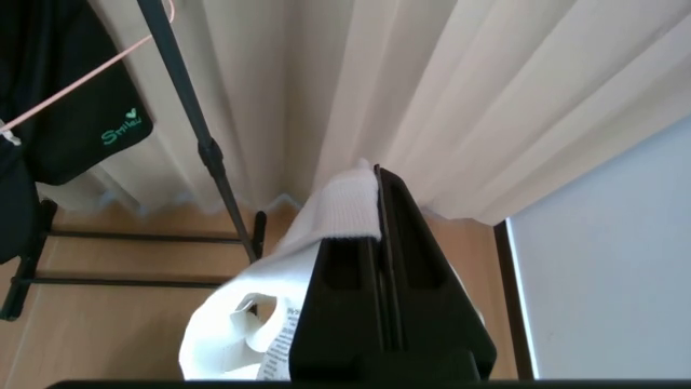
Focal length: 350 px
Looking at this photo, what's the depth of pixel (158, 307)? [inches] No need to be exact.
46 inches
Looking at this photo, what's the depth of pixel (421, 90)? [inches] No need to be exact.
27 inches
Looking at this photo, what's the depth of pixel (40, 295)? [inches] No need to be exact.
45 inches
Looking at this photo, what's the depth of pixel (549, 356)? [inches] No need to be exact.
46 inches
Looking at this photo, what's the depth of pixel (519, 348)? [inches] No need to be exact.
50 inches
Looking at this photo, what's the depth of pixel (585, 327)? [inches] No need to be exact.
40 inches
